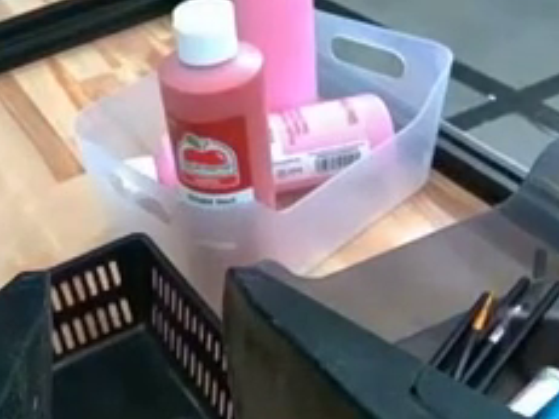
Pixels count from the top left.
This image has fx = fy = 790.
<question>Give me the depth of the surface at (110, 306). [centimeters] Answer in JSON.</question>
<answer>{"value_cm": 41.1}</answer>
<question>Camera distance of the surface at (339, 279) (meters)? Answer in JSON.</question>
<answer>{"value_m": 0.381}</answer>
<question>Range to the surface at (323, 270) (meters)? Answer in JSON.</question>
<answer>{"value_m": 0.461}</answer>
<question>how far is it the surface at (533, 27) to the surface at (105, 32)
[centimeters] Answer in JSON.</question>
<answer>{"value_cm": 206.3}</answer>
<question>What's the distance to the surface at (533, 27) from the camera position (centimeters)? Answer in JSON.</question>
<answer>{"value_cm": 256.1}</answer>
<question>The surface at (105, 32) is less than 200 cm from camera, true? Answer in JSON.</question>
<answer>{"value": true}</answer>
